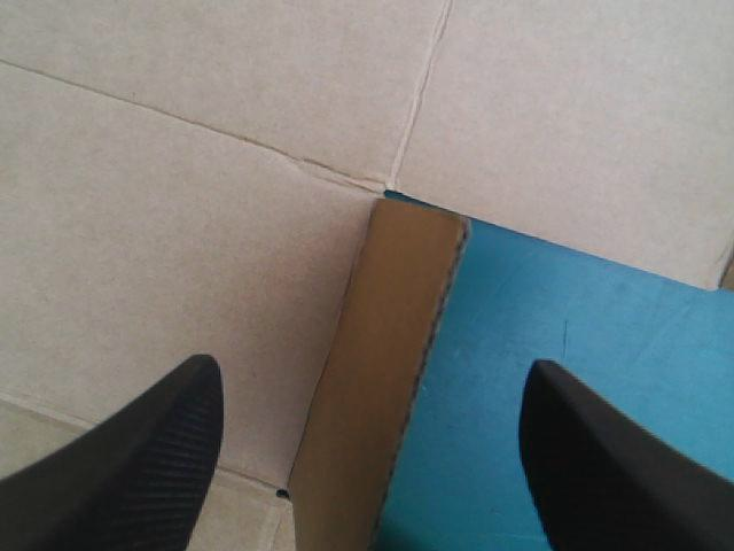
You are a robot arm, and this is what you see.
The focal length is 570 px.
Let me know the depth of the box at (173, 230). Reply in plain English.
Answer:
The box at (173, 230) sits about 17.9 centimeters away.
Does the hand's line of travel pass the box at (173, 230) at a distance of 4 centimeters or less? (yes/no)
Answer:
no
